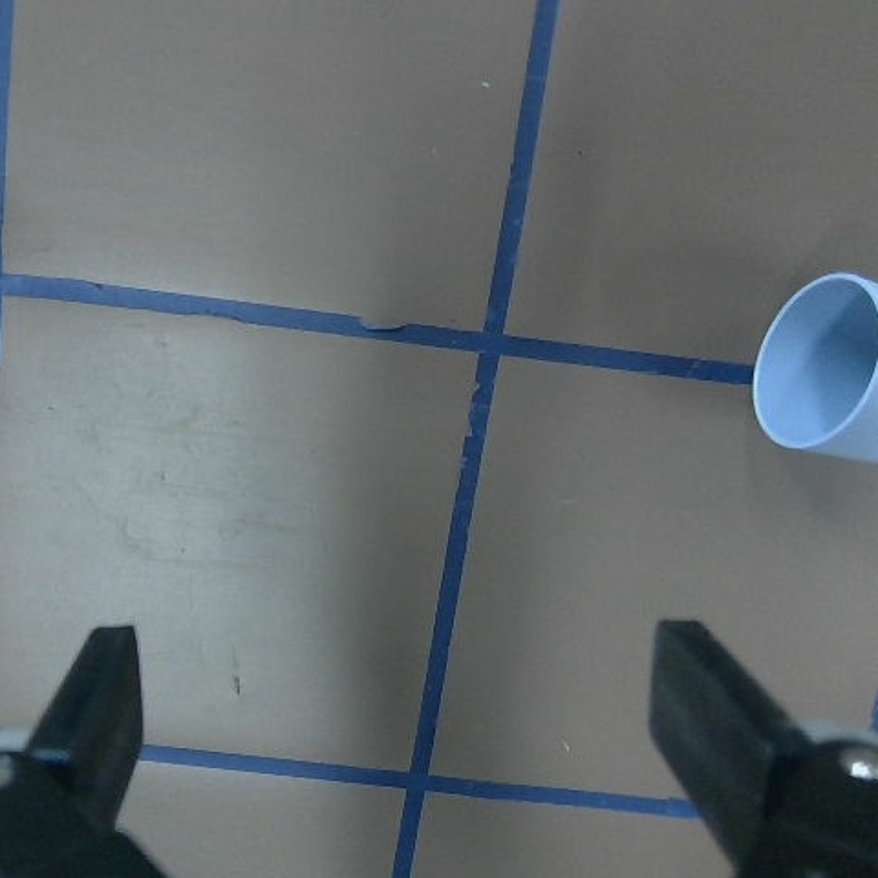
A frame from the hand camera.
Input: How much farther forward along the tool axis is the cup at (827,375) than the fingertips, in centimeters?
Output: 26.2 cm
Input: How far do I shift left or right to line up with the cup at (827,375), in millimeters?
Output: right by 218 mm
